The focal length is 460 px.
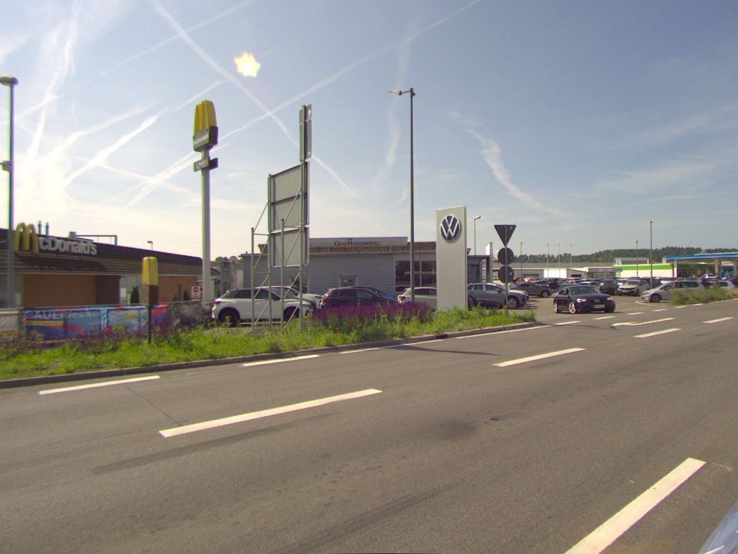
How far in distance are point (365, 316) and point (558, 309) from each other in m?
15.0

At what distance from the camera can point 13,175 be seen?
14.4 m

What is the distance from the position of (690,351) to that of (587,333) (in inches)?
139

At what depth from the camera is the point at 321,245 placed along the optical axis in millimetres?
29767

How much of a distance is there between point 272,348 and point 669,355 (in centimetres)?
772

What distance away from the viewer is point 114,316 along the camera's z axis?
15296 millimetres

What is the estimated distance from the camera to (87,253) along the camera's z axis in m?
25.0

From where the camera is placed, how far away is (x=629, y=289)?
158 ft

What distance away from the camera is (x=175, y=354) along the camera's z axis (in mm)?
8500

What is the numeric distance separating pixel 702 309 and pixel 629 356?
15.6 m

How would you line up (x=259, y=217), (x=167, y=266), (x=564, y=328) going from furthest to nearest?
(x=167, y=266), (x=564, y=328), (x=259, y=217)

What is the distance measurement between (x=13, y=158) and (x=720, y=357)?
62.8 ft

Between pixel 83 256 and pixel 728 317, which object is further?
pixel 83 256

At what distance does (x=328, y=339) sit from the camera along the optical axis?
10.0 meters

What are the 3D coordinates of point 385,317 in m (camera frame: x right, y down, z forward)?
(0.50, 1.12, 13.11)

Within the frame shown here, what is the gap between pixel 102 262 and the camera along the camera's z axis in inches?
1027

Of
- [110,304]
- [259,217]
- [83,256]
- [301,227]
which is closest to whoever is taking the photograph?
[301,227]

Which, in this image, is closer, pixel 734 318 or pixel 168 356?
pixel 168 356

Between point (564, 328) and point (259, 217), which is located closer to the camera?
point (259, 217)

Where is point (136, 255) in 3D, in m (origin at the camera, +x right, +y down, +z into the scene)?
(-15.92, -1.41, 32.08)

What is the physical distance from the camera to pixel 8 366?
7754 millimetres

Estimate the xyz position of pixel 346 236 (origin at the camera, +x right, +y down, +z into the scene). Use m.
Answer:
(-1.42, -2.55, 29.89)

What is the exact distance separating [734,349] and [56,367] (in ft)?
41.7
